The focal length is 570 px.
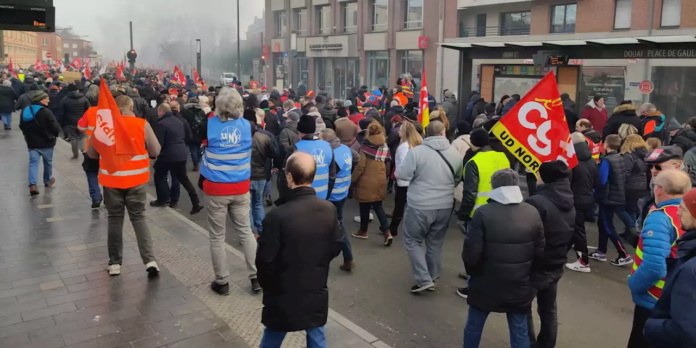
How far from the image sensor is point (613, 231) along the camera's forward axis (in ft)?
24.2

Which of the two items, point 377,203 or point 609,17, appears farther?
point 609,17

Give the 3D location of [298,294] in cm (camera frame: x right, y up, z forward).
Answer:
(-31, -75, 357)

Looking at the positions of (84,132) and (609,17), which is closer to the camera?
(84,132)

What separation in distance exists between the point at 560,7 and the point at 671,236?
23.8 meters

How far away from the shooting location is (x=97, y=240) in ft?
24.6

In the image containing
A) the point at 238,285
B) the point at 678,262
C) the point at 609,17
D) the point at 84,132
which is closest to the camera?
the point at 678,262

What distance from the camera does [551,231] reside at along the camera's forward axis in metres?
4.49

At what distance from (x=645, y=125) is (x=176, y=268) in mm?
9049

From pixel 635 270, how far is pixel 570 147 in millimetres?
1798

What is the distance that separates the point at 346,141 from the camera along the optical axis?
9.09 metres

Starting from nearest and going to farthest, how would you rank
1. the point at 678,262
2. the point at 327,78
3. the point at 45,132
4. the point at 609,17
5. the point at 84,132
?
1. the point at 678,262
2. the point at 45,132
3. the point at 84,132
4. the point at 609,17
5. the point at 327,78

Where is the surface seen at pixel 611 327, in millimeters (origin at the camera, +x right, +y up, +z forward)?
(2533, -1477, 5516)

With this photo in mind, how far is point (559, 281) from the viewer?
6.79m

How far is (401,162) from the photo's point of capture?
7.99 m

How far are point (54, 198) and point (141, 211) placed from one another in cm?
452

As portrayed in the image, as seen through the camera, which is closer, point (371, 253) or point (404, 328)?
point (404, 328)

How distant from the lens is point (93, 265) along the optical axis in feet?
21.4

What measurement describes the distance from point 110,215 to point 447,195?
3.63 meters

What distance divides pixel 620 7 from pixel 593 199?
715 inches

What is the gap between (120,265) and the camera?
6.30m

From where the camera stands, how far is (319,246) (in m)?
3.59

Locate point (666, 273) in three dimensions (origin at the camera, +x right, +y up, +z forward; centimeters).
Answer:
(202, -63, 363)
